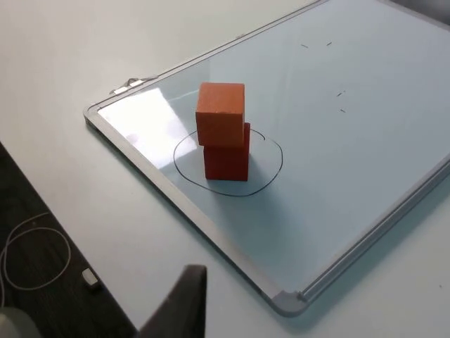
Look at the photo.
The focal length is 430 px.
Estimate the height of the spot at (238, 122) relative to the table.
9.5 centimeters.
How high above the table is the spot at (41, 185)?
0.0 centimeters.
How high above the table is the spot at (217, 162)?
3.5 centimeters.
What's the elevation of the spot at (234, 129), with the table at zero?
8.6 centimeters.
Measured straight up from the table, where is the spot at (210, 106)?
10.5 centimeters.
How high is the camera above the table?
38.0 centimeters.
